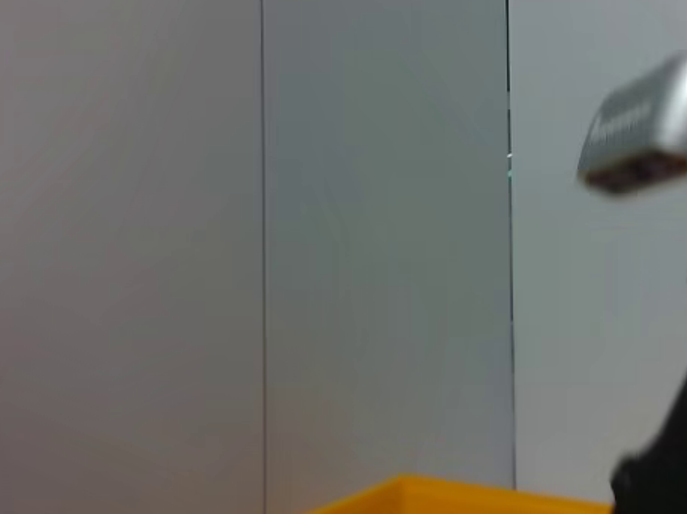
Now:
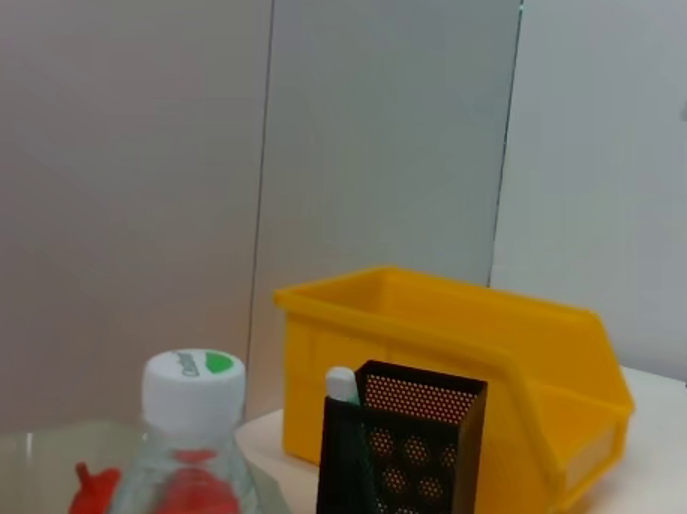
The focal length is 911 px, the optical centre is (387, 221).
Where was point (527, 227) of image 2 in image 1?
[546, 411]
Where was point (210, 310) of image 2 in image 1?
out of view
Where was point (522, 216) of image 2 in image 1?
[539, 400]
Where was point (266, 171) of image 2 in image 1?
[268, 390]
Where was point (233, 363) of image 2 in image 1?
out of view
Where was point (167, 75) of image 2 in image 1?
[159, 307]
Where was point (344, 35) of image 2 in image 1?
[336, 241]
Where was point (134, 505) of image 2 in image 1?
out of view
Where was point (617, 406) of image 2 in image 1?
out of view
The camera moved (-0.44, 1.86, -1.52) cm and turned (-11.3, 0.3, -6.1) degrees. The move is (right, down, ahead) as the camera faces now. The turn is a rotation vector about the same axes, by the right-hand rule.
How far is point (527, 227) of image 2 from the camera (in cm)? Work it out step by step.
In image 1: (546, 411)
Lens distortion: small
With the camera's turn undone = (546, 411) rotated by (11.3, -0.3, 6.1) degrees = (526, 244)
Disparity in y = 244 - 227 = 17 px
Pixels from centre = 244 - 221 = 23 px
Depth = (focal length * move down - pixels from centre * move ahead) / disparity = (911 * 1.86 - 23 * (-1.52)) / 17 = (1694.46 - (-34.96)) / 17 = 1729.42 / 17 = 101.7 cm
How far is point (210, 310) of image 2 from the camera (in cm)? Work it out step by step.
In image 1: out of view, so can't triangulate
Depth by eye: about 64.8 cm
